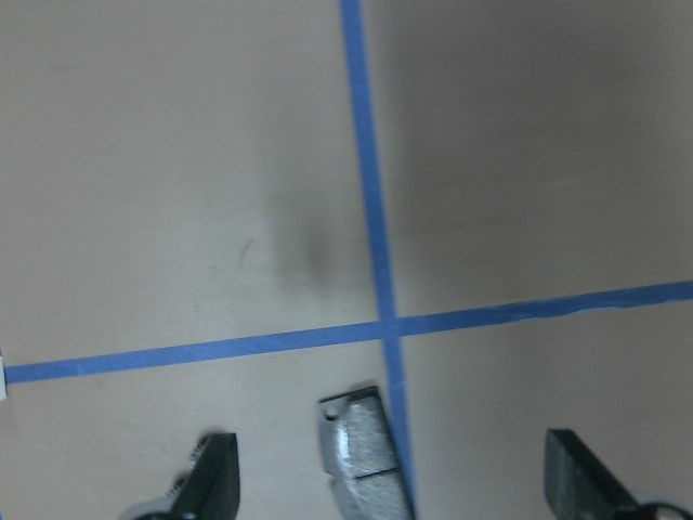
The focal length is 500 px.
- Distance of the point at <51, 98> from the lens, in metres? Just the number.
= 0.251
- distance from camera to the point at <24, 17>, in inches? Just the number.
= 9.6
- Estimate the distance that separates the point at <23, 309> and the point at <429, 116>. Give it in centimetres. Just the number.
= 23.8
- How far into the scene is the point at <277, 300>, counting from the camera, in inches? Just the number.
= 10.5
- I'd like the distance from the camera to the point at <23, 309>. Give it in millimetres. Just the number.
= 271
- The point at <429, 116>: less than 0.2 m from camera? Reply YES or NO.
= NO.
